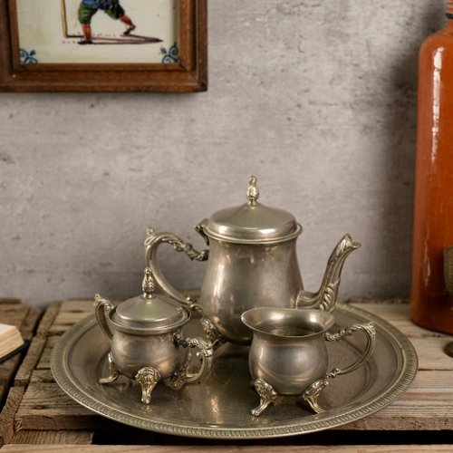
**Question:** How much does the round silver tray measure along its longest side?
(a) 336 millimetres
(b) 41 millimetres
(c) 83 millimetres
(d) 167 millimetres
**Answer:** (a) 336 millimetres

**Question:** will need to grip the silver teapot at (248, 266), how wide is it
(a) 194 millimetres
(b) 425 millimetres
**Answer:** (a) 194 millimetres

